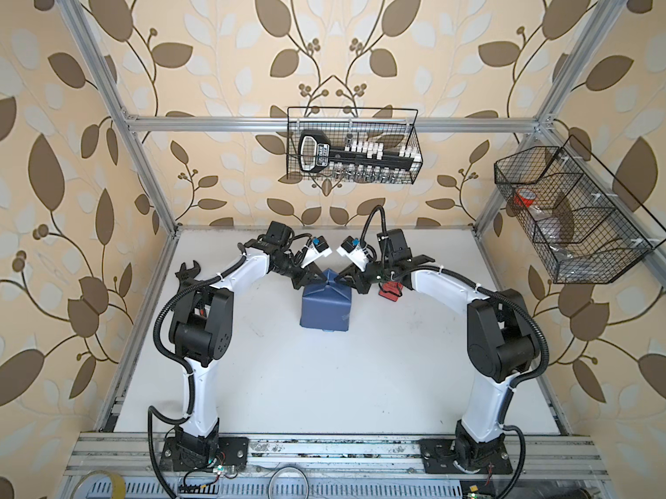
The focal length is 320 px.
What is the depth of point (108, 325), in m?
0.887
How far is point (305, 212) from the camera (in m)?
1.209
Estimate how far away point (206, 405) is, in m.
0.622
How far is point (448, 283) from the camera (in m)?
0.613
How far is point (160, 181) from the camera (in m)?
1.113
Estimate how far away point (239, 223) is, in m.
1.250
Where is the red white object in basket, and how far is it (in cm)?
(523, 195), 89.9 cm
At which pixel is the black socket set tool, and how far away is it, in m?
(354, 161), 0.869 m
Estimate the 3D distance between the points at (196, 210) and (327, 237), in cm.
60.7
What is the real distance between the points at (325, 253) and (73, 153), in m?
0.645
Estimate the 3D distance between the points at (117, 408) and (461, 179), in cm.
124.7
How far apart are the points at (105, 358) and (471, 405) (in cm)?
90.9
